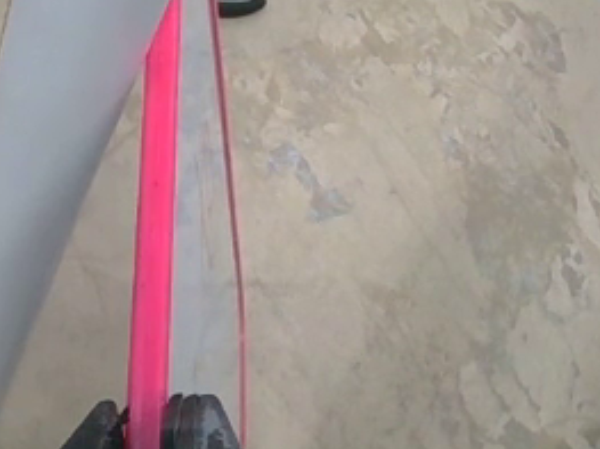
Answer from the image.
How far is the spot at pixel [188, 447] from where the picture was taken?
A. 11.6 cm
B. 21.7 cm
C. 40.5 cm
A. 11.6 cm
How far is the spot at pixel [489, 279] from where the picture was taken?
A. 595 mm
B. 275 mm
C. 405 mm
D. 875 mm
A. 595 mm
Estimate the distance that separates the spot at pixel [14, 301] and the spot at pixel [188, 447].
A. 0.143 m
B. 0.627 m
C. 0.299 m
A. 0.143 m
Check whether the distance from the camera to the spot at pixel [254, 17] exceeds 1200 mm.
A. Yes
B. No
B. No
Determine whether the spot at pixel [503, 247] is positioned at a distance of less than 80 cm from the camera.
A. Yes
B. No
A. Yes
